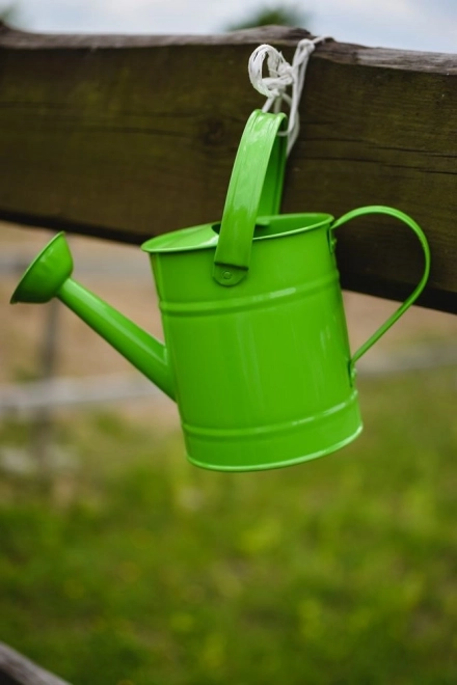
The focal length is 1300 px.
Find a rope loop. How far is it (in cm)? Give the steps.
Pixel: (283, 80)
Edges: (281, 53), (288, 154)
Size in pixels = √((288 - 281)² + (154 - 53)²) = 101 px
True size ≈ 5.9 cm
Depth = focal length · true size / size in pixels = 1300 · 5.9 / 101 = 75.9 cm
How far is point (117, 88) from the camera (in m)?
0.883
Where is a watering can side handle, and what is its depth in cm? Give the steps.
Pixel: (414, 291)
Edges: (352, 378), (394, 210)
Size in pixels = √((394 - 352)² + (378 - 210)²) = 173 px
True size ≈ 9.8 cm
Depth = focal length · true size / size in pixels = 1300 · 9.8 / 173 = 73.6 cm
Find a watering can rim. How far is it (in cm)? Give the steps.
Pixel: (212, 235)
Edges: (141, 247), (332, 216)
Size in pixels = √((332 - 141)² + (247 - 216)²) = 193 px
True size ≈ 11.2 cm
Depth = focal length · true size / size in pixels = 1300 · 11.2 / 193 = 75.4 cm
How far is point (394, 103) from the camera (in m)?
0.737
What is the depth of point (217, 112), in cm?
82.4
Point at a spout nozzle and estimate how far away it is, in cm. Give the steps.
Pixel: (46, 273)
Edges: (14, 303), (66, 243)
Size in pixels = √((66 - 14)² + (303 - 243)²) = 79 px
True size ≈ 4.8 cm
Depth = focal length · true size / size in pixels = 1300 · 4.8 / 79 = 79.0 cm
